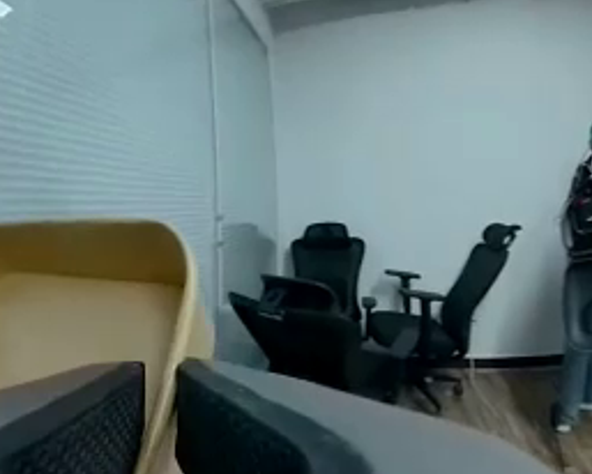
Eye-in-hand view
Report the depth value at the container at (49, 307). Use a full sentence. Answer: In camera coordinates, the container at (49, 307) has a depth of 0.14 meters.
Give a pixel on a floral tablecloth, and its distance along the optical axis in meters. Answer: No floral tablecloth in view, so I can't say.
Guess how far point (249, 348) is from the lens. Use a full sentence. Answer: Point (249, 348) lies at roughly 1.80 meters from the camera.
